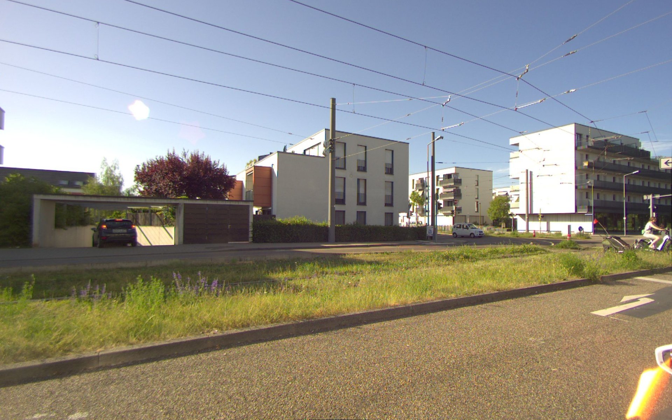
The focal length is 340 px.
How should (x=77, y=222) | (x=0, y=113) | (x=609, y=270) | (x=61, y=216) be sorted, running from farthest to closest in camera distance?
1. (x=0, y=113)
2. (x=77, y=222)
3. (x=61, y=216)
4. (x=609, y=270)

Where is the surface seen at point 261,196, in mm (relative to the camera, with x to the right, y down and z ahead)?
(-6097, -1202, 27463)

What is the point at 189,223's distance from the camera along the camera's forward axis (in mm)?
20305

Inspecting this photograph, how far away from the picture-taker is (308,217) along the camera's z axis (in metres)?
28.3

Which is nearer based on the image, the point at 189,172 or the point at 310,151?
the point at 189,172

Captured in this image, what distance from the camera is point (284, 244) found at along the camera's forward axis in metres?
20.1

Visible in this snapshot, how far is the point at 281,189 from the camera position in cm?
2699

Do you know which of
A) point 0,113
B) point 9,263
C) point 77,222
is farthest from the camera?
point 0,113

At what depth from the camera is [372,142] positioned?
104ft

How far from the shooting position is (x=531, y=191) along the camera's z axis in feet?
192

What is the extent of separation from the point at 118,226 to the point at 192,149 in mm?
12261

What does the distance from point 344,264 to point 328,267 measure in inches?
32.7

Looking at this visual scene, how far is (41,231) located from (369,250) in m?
16.7

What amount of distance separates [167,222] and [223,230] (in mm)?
7363

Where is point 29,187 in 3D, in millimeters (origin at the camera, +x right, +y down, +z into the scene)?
(-18931, -1463, 21078)

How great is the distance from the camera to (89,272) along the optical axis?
914 cm

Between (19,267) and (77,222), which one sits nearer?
(19,267)

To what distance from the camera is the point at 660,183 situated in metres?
68.1

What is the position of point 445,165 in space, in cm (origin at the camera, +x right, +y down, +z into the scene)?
(2401, -1018, 7722)

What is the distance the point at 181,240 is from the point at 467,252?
1562cm

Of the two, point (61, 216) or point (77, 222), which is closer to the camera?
point (61, 216)

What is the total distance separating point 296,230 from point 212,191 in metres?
8.23

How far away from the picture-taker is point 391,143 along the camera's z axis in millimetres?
33054
